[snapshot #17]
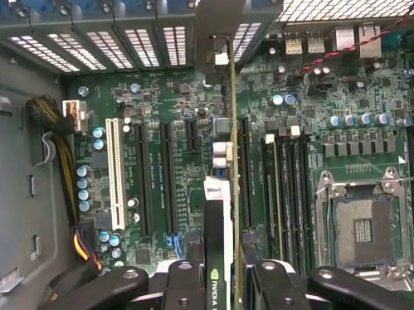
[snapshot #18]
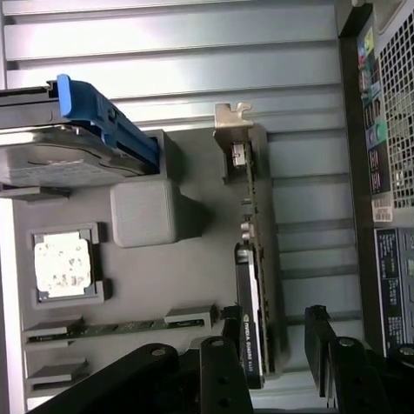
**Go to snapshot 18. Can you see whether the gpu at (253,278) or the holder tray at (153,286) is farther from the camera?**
the holder tray

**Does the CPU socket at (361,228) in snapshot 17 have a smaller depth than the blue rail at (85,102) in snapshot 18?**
no

